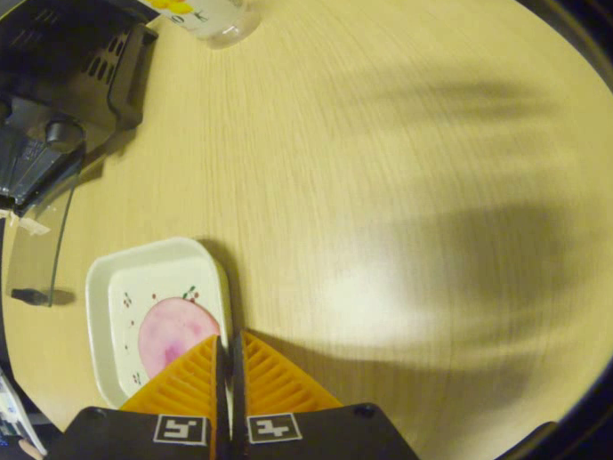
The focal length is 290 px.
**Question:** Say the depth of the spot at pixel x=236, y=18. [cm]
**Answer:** about 15.9 centimeters

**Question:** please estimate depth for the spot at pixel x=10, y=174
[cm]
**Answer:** about 26.0 centimeters

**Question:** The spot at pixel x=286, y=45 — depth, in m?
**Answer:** about 0.163 meters

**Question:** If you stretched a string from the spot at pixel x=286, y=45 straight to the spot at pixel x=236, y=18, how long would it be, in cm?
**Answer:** about 5.4 centimeters

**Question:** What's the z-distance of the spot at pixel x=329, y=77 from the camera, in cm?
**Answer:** about 14.6 centimeters

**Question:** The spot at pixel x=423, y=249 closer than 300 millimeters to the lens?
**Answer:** yes

